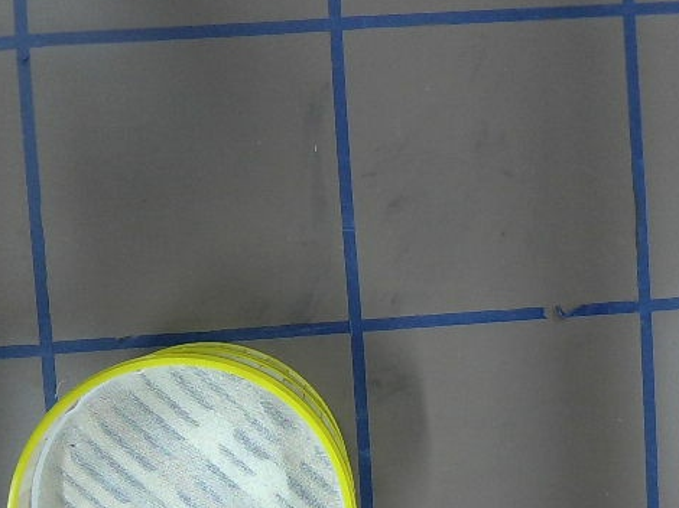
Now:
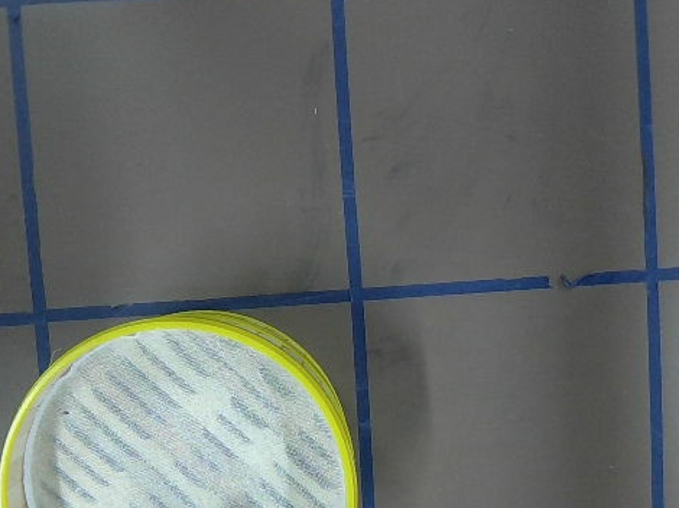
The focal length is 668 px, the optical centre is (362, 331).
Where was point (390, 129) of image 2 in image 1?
[388, 165]
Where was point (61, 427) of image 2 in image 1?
[67, 460]
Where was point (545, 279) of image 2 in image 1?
[540, 310]
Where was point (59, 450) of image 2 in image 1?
[66, 482]
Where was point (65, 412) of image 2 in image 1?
[72, 444]
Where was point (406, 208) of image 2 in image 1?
[404, 241]
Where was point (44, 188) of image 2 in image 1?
[51, 223]
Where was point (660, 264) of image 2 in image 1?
[653, 295]
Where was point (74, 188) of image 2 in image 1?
[80, 223]
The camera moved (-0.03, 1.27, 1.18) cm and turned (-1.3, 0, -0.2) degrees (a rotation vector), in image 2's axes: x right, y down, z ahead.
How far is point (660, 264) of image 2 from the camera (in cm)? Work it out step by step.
Match in image 1: (653, 295)
Lens distortion: small
With the camera's turn undone = (653, 295) rotated by (1.3, 0, 0.2) degrees = (654, 281)
Disparity in y = 281 − 264 = 17 px
Pixels from centre = 281 − 331 = -50 px
Depth = (focal length × move down − pixels from centre × move ahead) ÷ disparity = (668 × 1.27 − (-50) × 1.18) ÷ 17 = (848.36 − (-59)) ÷ 17 = 907.36 ÷ 17 = 53.4 cm
